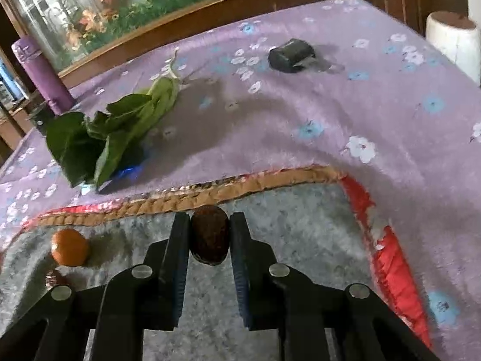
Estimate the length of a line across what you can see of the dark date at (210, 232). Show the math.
Real size ≈ 2.7 cm
Edge pixels: (210, 204), (210, 265)
Size in the image = 265 − 204 = 61 px
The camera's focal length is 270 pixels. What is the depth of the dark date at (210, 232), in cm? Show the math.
Depth = focal length × real size ÷ size in the image = 270 × 2.7 ÷ 61 = 12.0 cm
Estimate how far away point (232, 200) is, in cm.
18.9
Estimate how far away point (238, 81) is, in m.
0.346
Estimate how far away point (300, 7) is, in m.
0.468
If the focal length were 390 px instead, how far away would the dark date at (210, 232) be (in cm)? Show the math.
Depth = focal length × real size ÷ size in the image = 390 × 2.7 ÷ 61 = 17.3 cm
